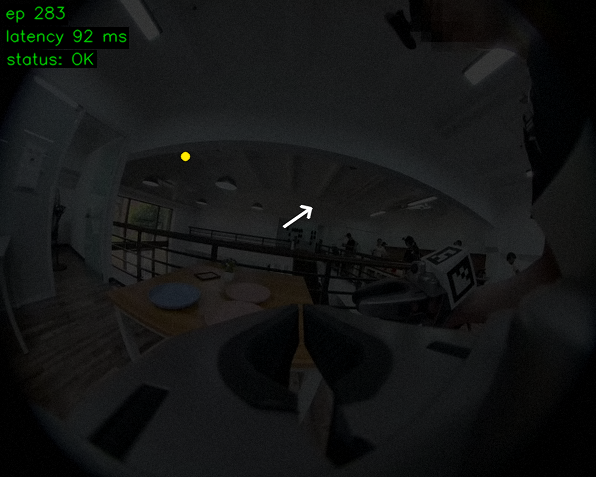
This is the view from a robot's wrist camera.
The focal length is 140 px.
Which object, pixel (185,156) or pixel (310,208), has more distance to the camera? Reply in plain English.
That would be pixel (310,208).

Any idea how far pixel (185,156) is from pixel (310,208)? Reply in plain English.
About 5.35 meters.

